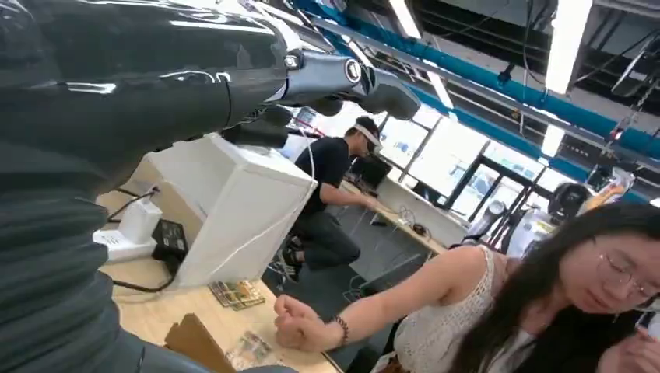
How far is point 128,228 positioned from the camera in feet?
1.803

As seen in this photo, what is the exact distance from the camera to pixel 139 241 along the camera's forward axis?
0.559m

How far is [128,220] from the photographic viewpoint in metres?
0.549

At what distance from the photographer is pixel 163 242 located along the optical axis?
1.929ft

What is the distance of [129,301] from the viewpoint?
485mm

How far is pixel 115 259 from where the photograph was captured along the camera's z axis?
0.525 metres
